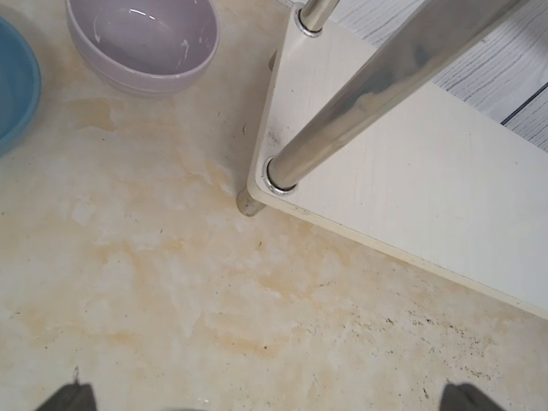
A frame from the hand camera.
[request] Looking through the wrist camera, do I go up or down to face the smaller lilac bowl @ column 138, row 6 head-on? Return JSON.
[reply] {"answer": "up"}
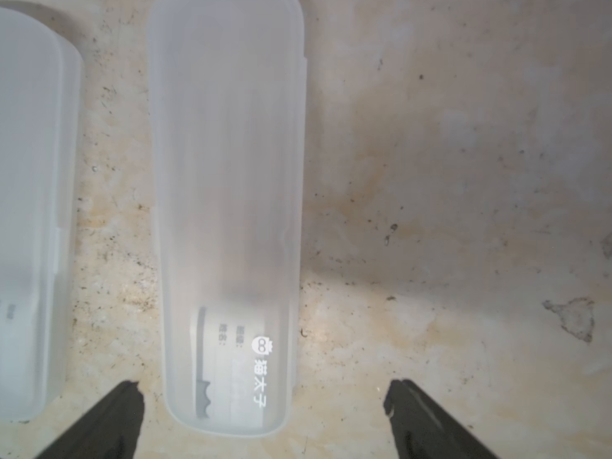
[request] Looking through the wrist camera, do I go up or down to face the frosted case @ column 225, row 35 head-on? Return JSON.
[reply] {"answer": "up"}
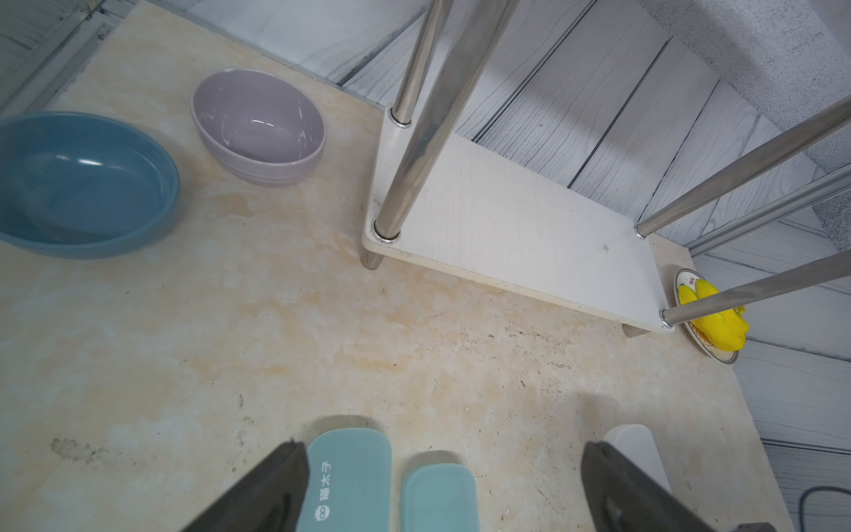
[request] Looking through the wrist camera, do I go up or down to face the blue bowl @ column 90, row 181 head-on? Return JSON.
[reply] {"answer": "up"}
